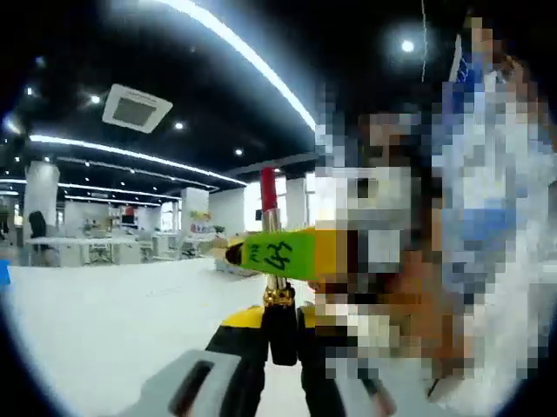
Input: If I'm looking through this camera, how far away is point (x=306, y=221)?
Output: about 506.1cm
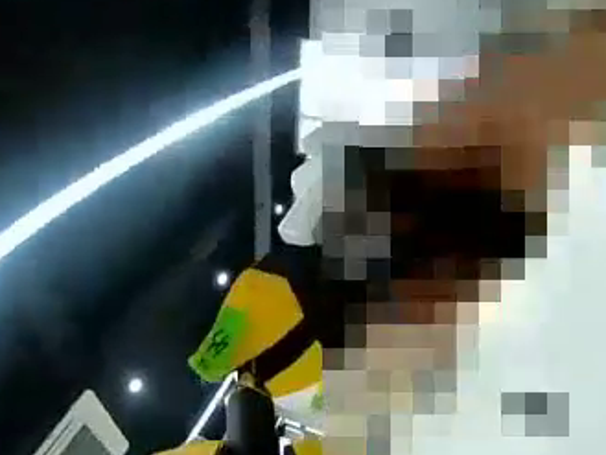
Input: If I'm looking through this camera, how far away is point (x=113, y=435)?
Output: about 236.2cm
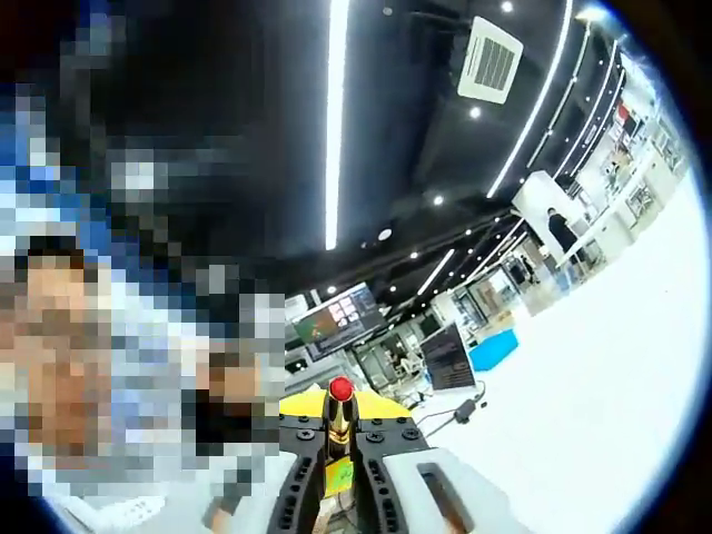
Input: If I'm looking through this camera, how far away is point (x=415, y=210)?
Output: about 333.5cm
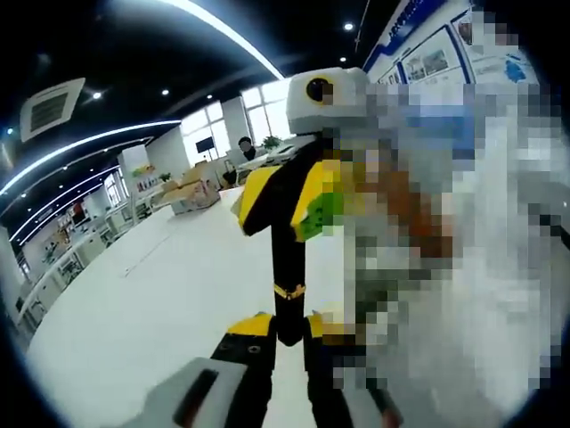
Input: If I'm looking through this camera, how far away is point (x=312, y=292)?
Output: about 24.7cm
